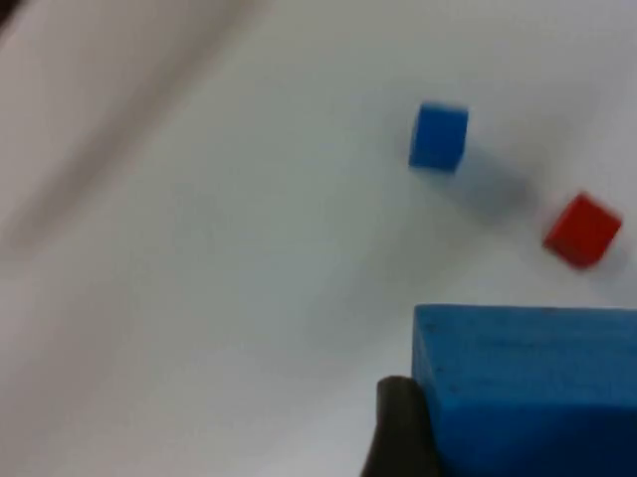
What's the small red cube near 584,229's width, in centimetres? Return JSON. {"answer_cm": 3.0}
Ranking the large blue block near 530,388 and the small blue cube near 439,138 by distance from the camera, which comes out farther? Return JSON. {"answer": "small blue cube"}
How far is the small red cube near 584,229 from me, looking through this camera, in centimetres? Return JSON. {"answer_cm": 34.9}
